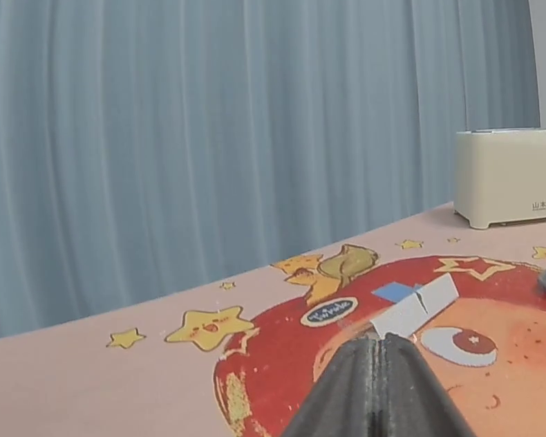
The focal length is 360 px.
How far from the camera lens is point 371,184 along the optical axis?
50.73 inches

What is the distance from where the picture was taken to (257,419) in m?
0.229

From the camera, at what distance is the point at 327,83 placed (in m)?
1.109

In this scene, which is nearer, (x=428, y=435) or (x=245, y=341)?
(x=428, y=435)

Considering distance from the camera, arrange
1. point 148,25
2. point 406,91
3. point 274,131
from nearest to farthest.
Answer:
point 148,25
point 274,131
point 406,91

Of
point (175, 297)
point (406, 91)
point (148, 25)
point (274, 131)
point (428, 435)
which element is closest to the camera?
point (428, 435)

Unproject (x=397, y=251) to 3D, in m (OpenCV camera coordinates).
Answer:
(0.174, 0.050, 0.490)

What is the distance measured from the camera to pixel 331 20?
3.452 ft

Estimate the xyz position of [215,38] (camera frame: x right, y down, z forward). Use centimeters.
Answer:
(-16.8, -46.0, 87.5)

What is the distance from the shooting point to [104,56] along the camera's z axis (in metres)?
0.754

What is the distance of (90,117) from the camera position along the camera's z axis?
770 millimetres

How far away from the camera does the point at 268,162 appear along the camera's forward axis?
1042 millimetres

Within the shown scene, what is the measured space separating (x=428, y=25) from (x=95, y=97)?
1329 millimetres

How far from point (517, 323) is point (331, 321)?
170 millimetres

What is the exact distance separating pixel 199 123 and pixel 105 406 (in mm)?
756

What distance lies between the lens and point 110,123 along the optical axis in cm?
79.5

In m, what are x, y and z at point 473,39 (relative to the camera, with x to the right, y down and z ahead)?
(1.017, -0.925, 1.512)

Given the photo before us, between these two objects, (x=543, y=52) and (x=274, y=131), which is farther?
(x=543, y=52)

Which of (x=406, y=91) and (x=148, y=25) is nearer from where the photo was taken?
(x=148, y=25)

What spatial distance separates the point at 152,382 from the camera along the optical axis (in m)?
0.279

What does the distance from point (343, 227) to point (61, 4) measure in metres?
1.053

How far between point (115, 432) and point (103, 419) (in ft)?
0.061

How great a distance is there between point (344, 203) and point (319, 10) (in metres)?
0.659
